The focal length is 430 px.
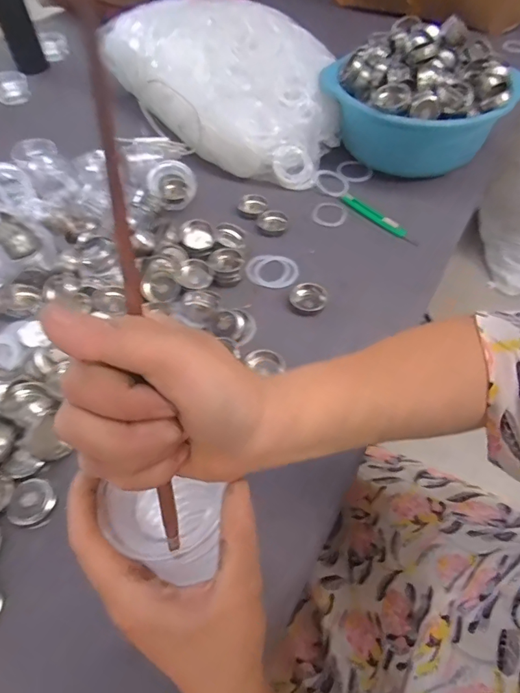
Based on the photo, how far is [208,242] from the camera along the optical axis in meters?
0.595

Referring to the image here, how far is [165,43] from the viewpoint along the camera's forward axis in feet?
2.336

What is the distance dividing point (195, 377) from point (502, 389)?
7.39 inches

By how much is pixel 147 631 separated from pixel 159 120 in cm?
78.2

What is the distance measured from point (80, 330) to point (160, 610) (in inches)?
5.36

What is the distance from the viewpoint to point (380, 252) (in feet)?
2.073

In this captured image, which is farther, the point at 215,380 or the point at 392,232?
the point at 392,232

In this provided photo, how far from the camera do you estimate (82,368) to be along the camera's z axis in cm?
15.6

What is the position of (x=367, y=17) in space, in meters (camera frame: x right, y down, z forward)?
(0.297, -0.908, 1.155)

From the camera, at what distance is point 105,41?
2.555ft

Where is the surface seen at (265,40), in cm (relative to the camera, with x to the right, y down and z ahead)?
(0.9, -51.0, 70.3)

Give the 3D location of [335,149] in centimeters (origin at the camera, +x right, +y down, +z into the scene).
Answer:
(12.7, -32.9, 70.6)

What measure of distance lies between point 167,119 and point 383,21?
812mm

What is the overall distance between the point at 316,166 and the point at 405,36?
0.233 m

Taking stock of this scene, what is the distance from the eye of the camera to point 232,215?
66.1 centimetres

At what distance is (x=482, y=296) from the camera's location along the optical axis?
4.856 ft

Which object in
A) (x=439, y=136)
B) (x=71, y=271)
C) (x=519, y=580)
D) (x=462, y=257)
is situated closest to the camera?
(x=519, y=580)

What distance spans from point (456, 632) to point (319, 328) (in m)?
0.336

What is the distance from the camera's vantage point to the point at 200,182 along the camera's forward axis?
2.159 ft

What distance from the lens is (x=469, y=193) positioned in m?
1.280

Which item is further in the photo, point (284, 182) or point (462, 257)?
point (462, 257)

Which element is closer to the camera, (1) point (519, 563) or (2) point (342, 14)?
(1) point (519, 563)

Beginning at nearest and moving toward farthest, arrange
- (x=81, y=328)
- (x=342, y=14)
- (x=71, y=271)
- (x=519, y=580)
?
(x=81, y=328) < (x=519, y=580) < (x=71, y=271) < (x=342, y=14)
